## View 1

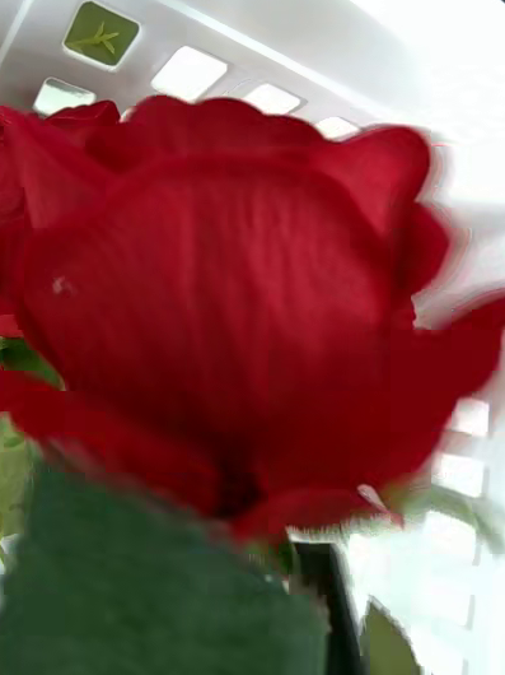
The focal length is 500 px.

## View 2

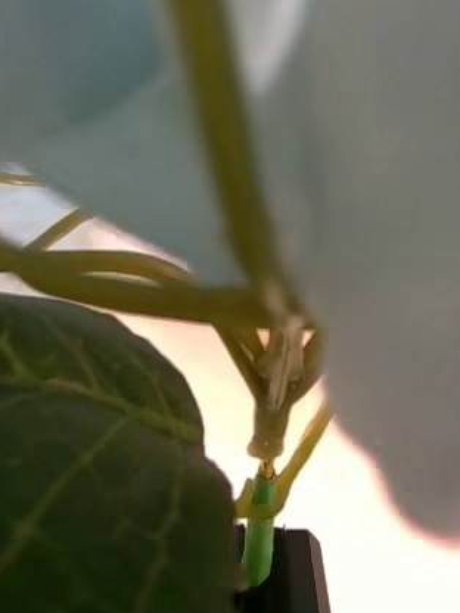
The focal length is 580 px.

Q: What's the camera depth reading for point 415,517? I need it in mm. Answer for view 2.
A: Estimated at 226 mm.
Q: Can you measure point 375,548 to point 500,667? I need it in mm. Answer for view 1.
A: Just about 62 mm.
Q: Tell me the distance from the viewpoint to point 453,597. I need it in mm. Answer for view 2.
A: Around 246 mm.
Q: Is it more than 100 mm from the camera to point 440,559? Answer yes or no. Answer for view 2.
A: Yes
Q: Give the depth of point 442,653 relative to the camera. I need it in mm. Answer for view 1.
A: The camera is 208 mm from point 442,653.
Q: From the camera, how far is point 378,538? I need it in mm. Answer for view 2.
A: 234 mm, roughly.
